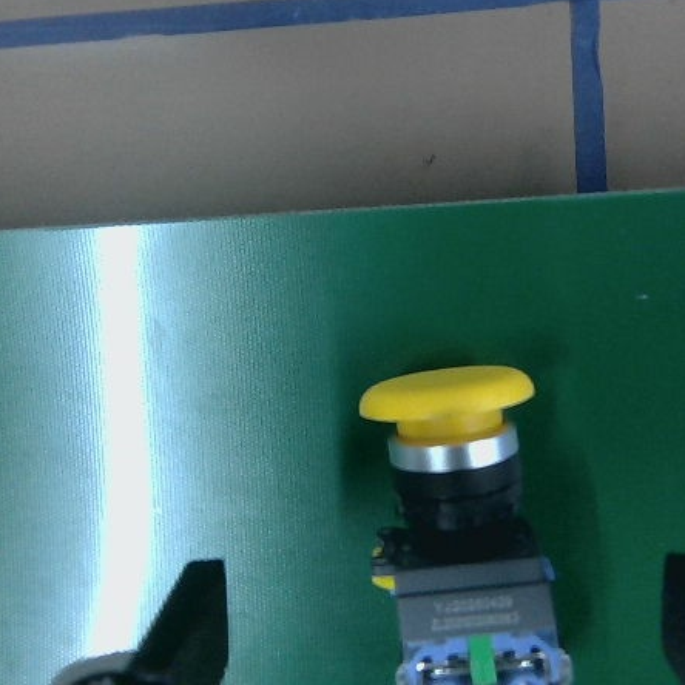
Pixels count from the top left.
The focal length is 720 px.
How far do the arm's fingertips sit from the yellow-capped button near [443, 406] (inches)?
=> 1.5
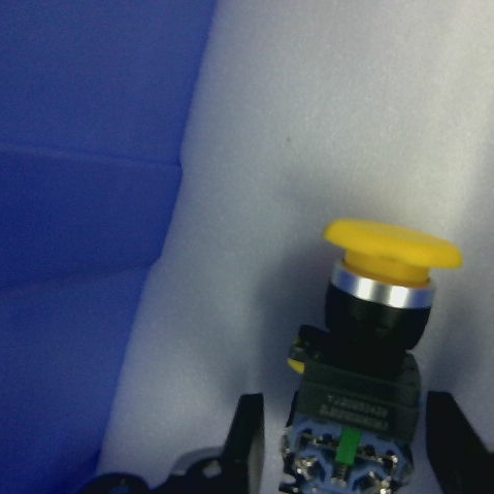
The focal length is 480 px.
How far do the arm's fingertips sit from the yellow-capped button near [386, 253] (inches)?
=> 2.7
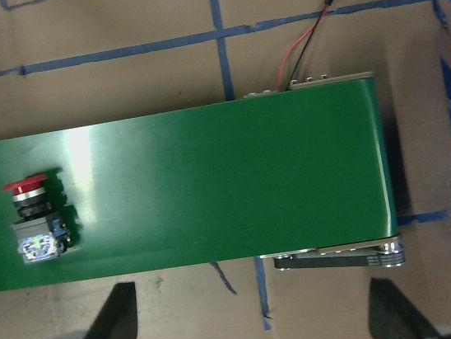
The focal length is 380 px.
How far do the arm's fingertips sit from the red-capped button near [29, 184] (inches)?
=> 11.1
